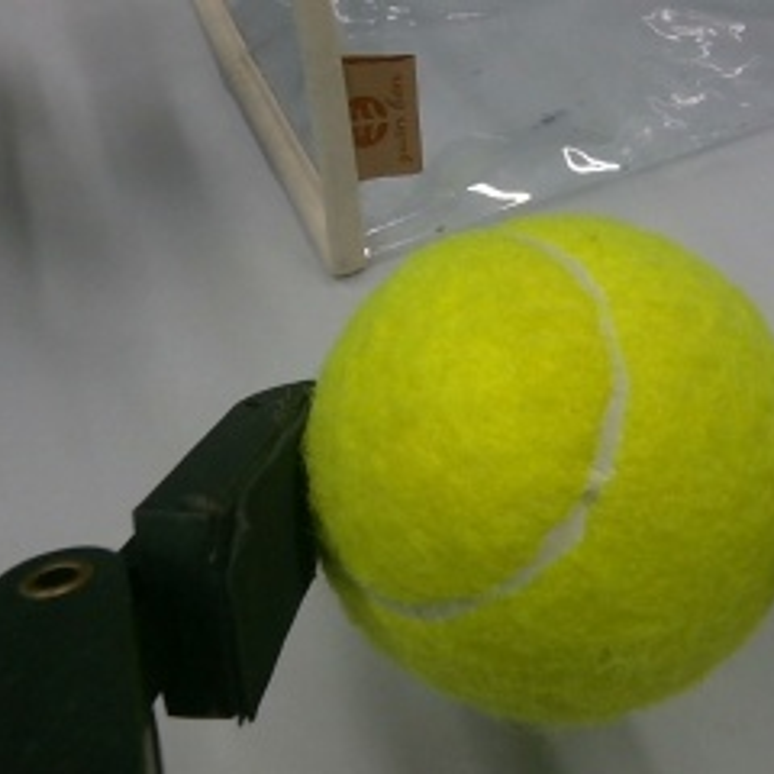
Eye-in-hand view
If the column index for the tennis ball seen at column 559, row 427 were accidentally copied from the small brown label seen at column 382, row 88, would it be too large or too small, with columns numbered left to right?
too small
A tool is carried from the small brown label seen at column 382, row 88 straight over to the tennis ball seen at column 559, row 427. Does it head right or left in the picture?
right
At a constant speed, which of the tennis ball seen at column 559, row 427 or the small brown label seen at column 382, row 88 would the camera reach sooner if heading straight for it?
the tennis ball
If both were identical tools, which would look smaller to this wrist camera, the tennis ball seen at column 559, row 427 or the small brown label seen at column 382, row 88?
the small brown label
